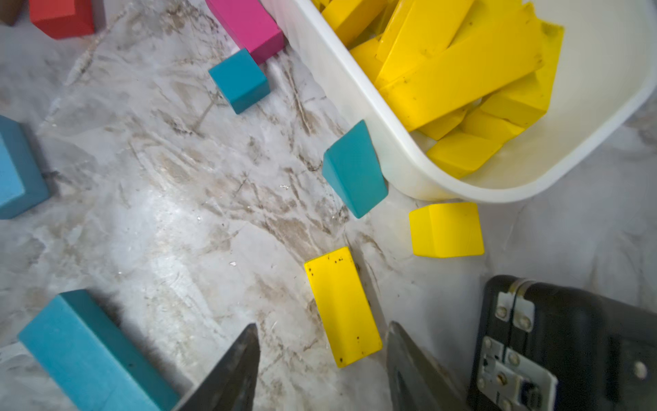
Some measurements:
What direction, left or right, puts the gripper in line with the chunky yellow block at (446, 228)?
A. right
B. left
A. right
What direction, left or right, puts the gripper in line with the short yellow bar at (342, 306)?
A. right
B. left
A. right
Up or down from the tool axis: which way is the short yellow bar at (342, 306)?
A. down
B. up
A. down
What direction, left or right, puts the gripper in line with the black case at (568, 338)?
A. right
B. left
A. right
